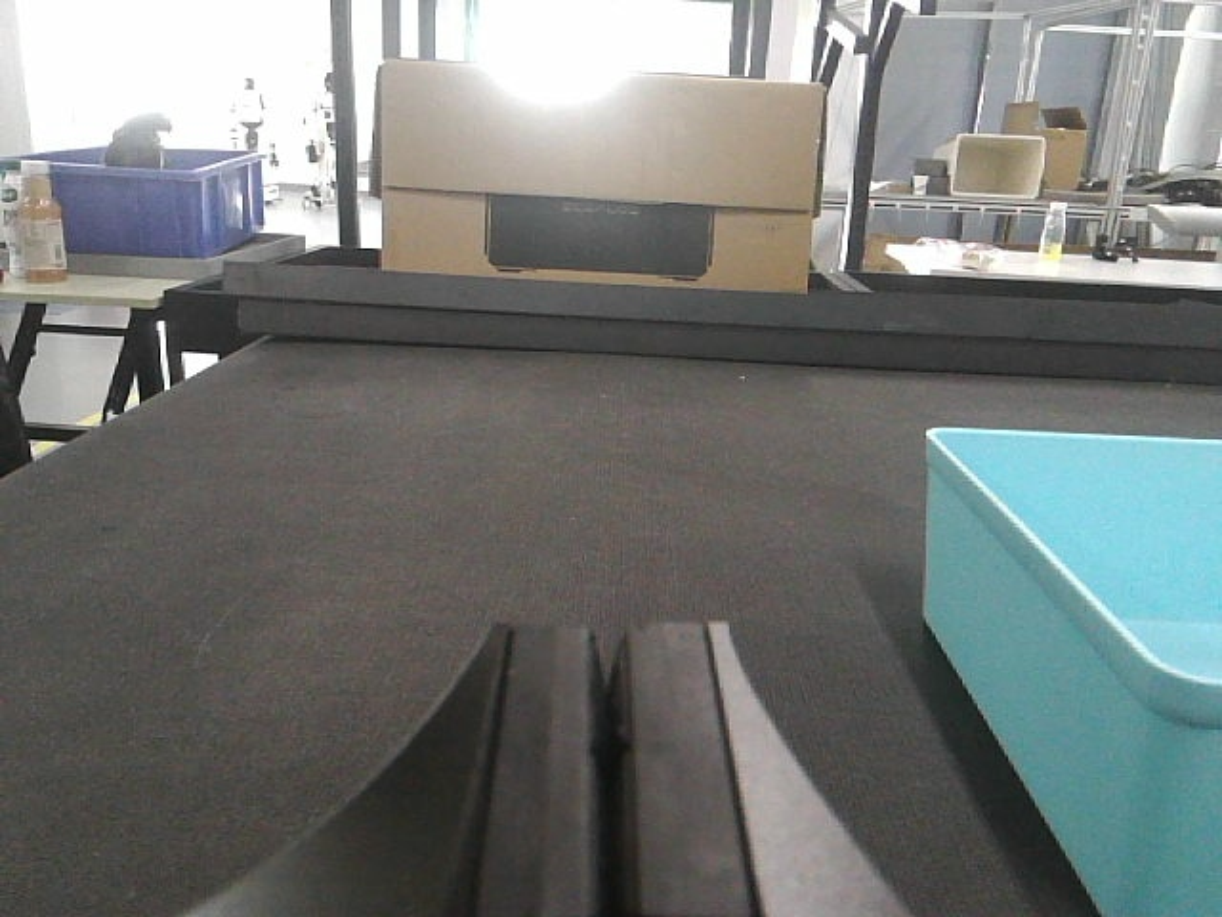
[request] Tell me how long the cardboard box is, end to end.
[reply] 45.9 centimetres
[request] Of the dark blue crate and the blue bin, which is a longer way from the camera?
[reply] the dark blue crate
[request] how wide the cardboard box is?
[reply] 20.0 centimetres
